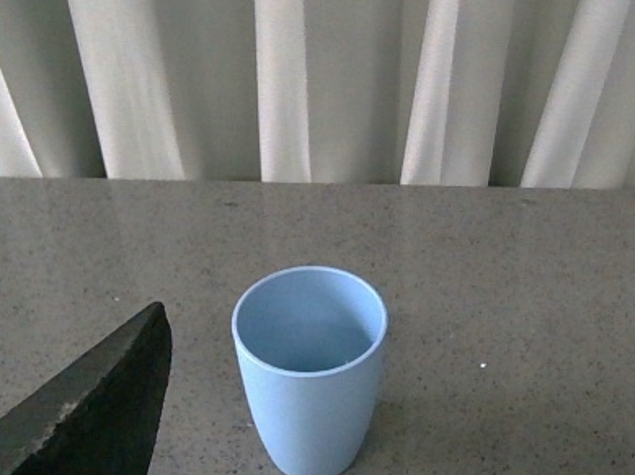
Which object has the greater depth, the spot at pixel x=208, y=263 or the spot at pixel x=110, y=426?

the spot at pixel x=208, y=263

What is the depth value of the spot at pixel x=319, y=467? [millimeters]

366 millimetres

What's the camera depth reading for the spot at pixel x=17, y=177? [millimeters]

655 millimetres

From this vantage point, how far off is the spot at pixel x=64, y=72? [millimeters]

605 millimetres

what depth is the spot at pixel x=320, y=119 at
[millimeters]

590 millimetres

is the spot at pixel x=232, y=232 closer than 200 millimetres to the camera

no

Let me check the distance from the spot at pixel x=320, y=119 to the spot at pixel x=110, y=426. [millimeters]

524 millimetres

